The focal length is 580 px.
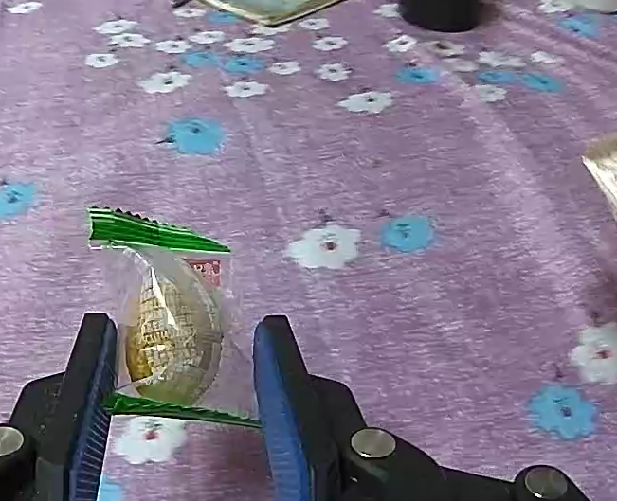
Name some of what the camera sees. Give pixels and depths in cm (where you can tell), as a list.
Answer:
- clear-wrapped round cake (173, 331)
- purple flowered cloth (20, 112): 27.3 cm

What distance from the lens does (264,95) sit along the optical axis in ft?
0.95

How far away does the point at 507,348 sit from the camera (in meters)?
0.19

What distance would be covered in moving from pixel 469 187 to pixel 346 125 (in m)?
0.07

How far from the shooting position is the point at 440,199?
23.7 cm

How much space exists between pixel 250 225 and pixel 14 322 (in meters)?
0.10

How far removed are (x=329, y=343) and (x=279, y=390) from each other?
0.09 metres

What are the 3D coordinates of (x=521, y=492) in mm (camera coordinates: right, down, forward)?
(32, 35, 76)

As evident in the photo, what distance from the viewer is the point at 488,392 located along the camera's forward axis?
0.580 ft

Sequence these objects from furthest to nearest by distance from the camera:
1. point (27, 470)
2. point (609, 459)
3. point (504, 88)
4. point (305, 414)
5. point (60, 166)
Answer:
point (504, 88), point (60, 166), point (609, 459), point (305, 414), point (27, 470)

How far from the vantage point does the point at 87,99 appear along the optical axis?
285 mm

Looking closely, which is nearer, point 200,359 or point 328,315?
point 200,359

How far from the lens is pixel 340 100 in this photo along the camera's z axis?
0.28 meters

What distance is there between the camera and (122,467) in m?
0.15

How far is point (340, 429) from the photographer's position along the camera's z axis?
0.296 feet

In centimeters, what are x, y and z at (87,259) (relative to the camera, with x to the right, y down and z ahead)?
(-8.2, 0.5, 20.6)

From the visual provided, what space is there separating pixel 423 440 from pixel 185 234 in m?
0.09

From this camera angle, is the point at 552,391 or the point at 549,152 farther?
the point at 549,152
